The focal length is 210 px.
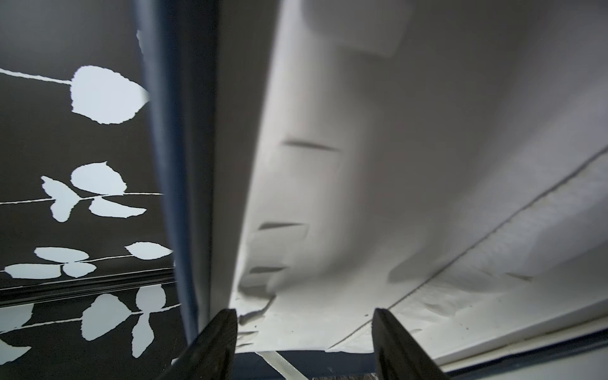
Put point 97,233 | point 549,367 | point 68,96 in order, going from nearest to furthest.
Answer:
point 549,367, point 68,96, point 97,233

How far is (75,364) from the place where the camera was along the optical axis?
474 millimetres

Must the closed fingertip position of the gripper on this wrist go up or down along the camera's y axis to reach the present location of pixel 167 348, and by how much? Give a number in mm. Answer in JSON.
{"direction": "down", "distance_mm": 312}

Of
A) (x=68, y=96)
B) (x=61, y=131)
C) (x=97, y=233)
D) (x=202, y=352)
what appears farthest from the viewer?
(x=97, y=233)

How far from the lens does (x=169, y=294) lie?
61.6cm

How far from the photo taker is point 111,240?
0.494 meters

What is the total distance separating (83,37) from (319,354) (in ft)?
1.376

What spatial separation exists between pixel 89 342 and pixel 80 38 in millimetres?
606

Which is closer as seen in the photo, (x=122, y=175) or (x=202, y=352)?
(x=202, y=352)

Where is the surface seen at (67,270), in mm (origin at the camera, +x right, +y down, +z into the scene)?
(-570, 170, 517)

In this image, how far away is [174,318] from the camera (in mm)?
585

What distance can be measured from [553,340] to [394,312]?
0.071 metres

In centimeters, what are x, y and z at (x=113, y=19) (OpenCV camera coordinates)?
(-22.3, -19.6, 25.3)

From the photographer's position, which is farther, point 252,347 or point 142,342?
point 142,342

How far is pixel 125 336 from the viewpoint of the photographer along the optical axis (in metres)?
0.529

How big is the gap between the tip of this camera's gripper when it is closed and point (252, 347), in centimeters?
8.9

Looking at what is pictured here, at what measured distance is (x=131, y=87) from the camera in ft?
1.002

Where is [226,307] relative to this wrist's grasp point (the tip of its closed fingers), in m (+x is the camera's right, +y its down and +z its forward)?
(-0.037, 0.000, 0.007)

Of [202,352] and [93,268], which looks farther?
[93,268]

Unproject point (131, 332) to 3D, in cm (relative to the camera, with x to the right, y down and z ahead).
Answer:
(-42.9, 32.3, 53.8)

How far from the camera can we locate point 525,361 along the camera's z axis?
111 millimetres

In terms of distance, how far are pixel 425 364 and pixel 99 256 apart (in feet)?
2.316

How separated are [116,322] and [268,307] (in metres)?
0.672

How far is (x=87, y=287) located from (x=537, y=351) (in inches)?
32.85

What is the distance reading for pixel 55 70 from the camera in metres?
0.269

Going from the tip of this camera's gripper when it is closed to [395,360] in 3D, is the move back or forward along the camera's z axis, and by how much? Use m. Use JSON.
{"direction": "back", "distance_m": 0.026}

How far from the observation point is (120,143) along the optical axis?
0.355 m
